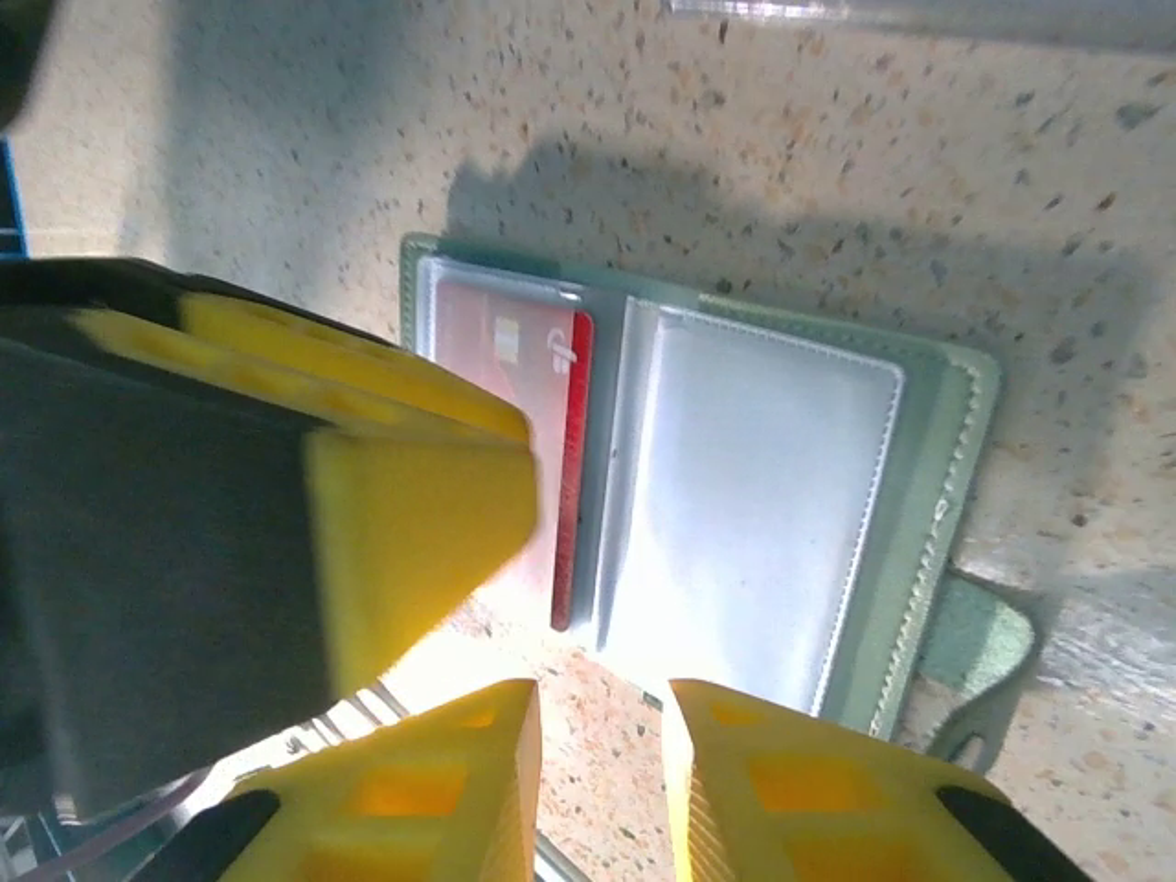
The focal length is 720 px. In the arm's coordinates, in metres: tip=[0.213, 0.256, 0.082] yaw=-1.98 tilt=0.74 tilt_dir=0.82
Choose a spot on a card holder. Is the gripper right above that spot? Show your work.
Card holder: pixel (710, 489)
Where the gripper would land: (821, 562)
Error right in the picture ~ -0.026 m
Error up in the picture ~ 0.010 m
Picture right, in the arm's axes = (cos(yaw), sin(yaw)) = (cos(-1.98), sin(-1.98)) = (-0.398, -0.917)
Picture up, in the arm's axes = (-sin(yaw), cos(yaw)) = (0.917, -0.398)
Move = error right * picture right + error up * picture up = -0.026 * (-0.398, -0.917) + 0.010 * (0.917, -0.398) = (0.020, 0.020) m
Goal = tip + move = (0.213, 0.256) + (0.020, 0.020) = (0.233, 0.276) m
Distance to move = sqrt(0.020**2 + 0.020**2) = 0.028 m
Lined up (within 0.02 m)? 0.028 >= 0.02, so no
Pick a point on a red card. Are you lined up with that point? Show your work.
Red card: pixel (570, 458)
Where the gripper would land: (821, 562)
Error right in the picture ~ -0.061 m
Error up in the picture ~ 0.013 m
Picture right, in the arm's axes = (cos(yaw), sin(yaw)) = (cos(-1.98), sin(-1.98)) = (-0.398, -0.917)
Picture up, in the arm's axes = (-sin(yaw), cos(yaw)) = (0.917, -0.398)
Move = error right * picture right + error up * picture up = -0.061 * (-0.398, -0.917) + 0.013 * (0.917, -0.398) = (0.036, 0.051) m
Goal = tip + move = (0.213, 0.256) + (0.036, 0.051) = (0.249, 0.307) m
Distance to move = sqrt(0.036**2 + 0.051**2) = 0.062 m
Lined up (within 0.02 m)? 0.062 >= 0.02, so no
